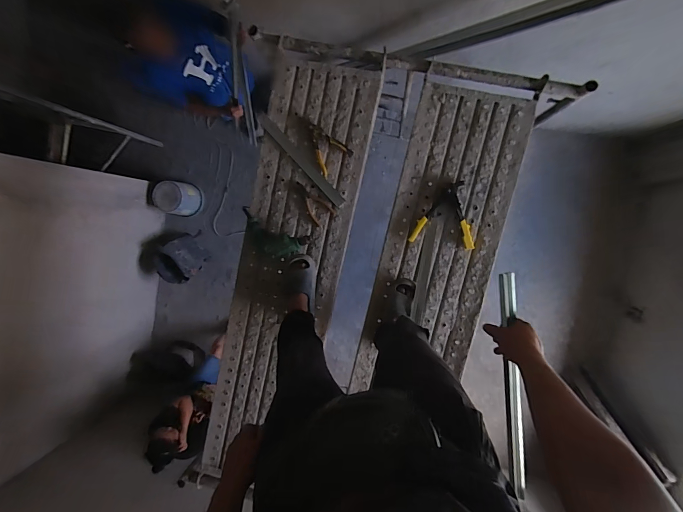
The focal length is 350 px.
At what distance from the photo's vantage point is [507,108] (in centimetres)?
124.5

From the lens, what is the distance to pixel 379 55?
1282 millimetres

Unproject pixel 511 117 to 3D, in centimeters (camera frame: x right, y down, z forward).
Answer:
(61.4, -50.2, 124.9)

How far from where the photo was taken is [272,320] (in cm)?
137.6

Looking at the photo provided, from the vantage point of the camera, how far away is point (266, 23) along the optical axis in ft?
5.346

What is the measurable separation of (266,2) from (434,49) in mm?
826

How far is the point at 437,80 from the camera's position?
1282 mm

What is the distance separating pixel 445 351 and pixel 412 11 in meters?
1.546

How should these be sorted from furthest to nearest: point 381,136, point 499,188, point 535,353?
point 381,136 → point 499,188 → point 535,353

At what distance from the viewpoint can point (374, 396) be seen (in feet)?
1.668

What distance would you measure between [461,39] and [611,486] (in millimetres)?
1835

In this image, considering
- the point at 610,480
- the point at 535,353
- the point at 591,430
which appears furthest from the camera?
the point at 535,353

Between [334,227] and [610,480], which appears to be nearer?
[610,480]

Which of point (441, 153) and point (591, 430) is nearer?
point (591, 430)

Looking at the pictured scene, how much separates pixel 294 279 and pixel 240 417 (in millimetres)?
625

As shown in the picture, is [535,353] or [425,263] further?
[425,263]

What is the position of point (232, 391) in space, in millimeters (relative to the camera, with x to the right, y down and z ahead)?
(-451, 561, 1430)

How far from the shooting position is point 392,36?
1.708 meters

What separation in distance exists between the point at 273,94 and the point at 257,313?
0.850 meters

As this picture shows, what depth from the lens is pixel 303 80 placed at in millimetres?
1304

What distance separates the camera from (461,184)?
50.26 inches

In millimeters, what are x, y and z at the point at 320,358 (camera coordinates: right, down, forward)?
(-59, 287, 966)

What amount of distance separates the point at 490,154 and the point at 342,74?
0.634 meters
